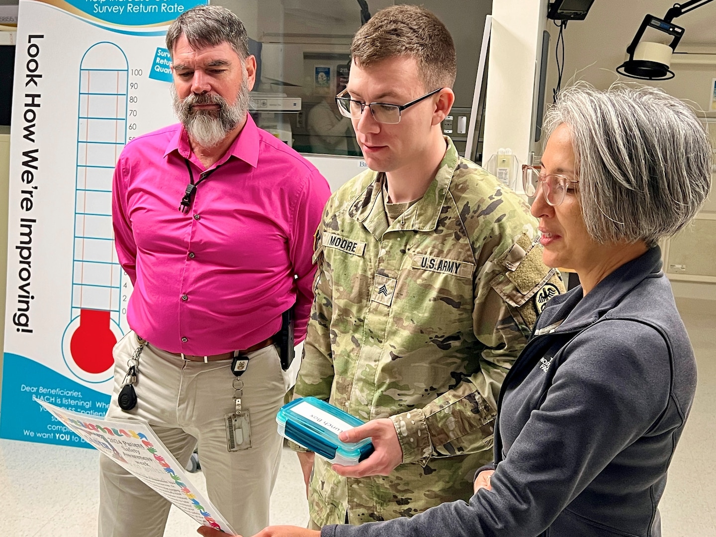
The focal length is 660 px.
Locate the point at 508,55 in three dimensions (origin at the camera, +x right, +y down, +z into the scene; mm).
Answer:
(692, -978, 3047)

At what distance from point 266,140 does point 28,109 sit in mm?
1859

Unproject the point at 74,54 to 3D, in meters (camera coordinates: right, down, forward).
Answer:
(-1.37, -1.03, 3.19)

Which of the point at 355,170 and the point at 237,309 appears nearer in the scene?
the point at 237,309

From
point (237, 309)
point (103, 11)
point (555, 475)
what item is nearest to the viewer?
point (555, 475)

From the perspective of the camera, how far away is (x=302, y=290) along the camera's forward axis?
2.06 m

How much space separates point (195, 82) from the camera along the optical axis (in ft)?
6.29

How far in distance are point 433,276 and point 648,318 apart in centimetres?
53

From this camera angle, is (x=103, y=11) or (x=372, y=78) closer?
(x=372, y=78)

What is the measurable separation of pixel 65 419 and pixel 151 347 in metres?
0.46

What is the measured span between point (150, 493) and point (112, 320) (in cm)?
153

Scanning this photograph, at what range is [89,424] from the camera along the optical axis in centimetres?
144

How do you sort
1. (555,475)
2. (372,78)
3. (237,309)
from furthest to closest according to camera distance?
(237,309) > (372,78) > (555,475)

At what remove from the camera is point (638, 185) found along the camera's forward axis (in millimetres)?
896

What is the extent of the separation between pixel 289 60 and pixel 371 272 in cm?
253

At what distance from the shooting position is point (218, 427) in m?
1.91

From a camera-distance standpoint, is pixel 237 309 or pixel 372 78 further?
pixel 237 309

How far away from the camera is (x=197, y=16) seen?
6.17 feet

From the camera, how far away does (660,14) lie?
667 centimetres

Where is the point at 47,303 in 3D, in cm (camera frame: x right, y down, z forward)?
(-156, 17, 332)

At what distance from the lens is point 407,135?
132 cm

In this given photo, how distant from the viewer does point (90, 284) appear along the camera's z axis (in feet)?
10.8

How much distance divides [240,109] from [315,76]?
177 centimetres
